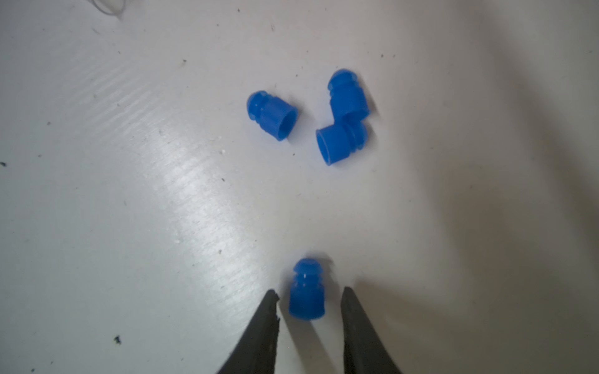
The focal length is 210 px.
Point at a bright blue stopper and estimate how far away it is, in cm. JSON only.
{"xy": [271, 112], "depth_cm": 9.1}
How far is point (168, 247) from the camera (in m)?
0.105
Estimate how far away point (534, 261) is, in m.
0.103
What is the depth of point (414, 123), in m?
0.104
